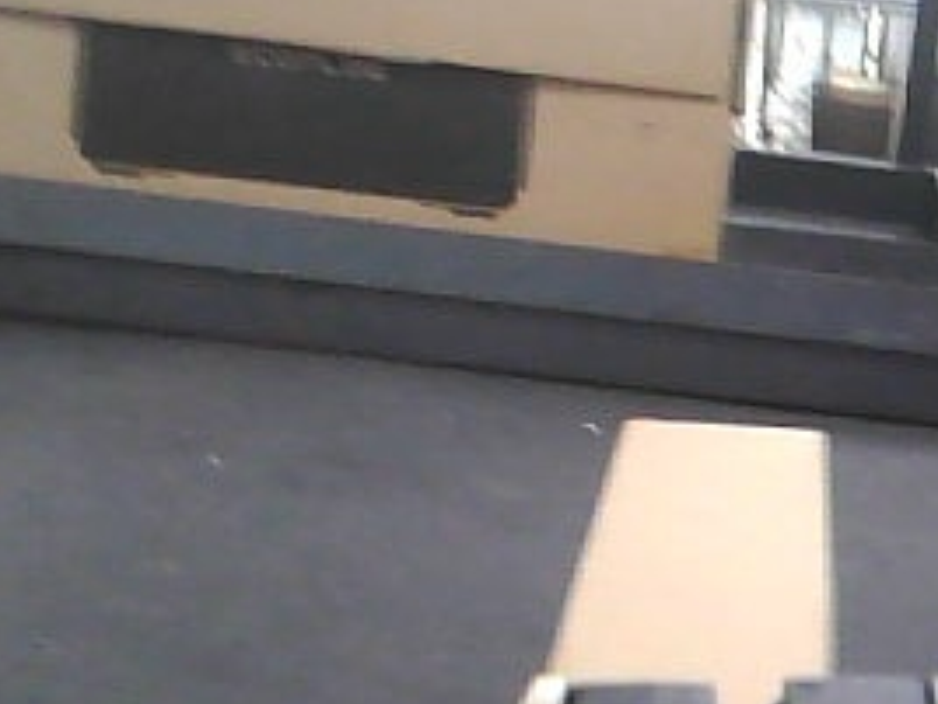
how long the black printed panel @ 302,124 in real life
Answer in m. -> It comes to about 0.247m.
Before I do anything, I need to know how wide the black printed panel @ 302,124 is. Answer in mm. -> Around 73mm across.
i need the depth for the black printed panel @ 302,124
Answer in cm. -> That's 95.7cm.
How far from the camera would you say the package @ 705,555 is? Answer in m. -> Estimated at 0.383m.
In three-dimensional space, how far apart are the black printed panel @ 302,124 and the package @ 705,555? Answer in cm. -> I'd say 63.7cm.
